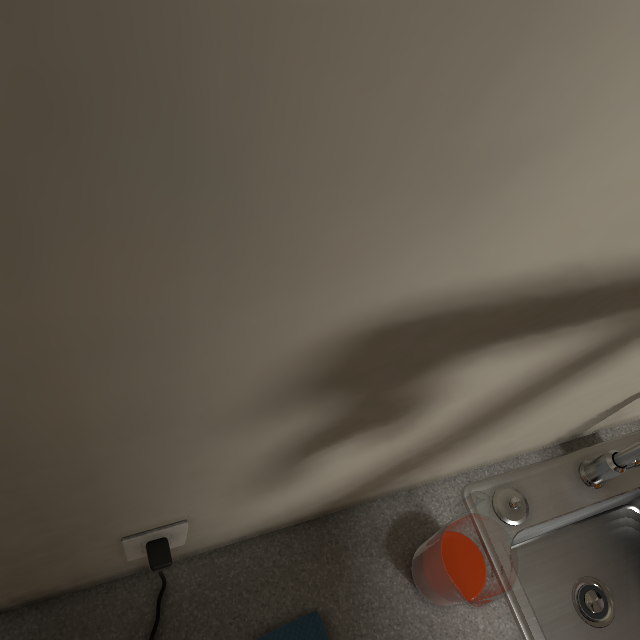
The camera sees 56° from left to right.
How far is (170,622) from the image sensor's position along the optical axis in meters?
0.85

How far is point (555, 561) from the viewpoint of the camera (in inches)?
47.33

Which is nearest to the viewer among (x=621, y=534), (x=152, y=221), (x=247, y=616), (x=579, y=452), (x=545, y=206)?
(x=152, y=221)

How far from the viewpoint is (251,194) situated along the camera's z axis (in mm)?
248

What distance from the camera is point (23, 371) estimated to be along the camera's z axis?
30.8 centimetres

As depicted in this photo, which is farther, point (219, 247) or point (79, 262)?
point (219, 247)

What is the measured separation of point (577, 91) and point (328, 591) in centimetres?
84.0

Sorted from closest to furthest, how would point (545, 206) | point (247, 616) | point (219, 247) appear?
1. point (219, 247)
2. point (545, 206)
3. point (247, 616)

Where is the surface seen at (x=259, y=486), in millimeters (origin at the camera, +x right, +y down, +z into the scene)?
(-68, 186, 679)

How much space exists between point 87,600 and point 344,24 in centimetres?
87.7

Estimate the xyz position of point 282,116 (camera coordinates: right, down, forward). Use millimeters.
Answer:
(-13, -73, 217)

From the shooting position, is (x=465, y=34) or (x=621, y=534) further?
(x=621, y=534)

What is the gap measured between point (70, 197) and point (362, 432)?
0.46 meters

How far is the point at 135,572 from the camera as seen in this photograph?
88.1 centimetres

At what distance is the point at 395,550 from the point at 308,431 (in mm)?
511

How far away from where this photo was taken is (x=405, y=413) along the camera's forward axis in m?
0.61

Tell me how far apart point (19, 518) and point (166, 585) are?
1.416ft

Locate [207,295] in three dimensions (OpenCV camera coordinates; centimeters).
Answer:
(-5.6, -1.2, 30.3)

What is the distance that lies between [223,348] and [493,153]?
184 mm

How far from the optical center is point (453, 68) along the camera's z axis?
22.4 cm

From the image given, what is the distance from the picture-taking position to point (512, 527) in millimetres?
1035

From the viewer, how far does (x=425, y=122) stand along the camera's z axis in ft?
0.80
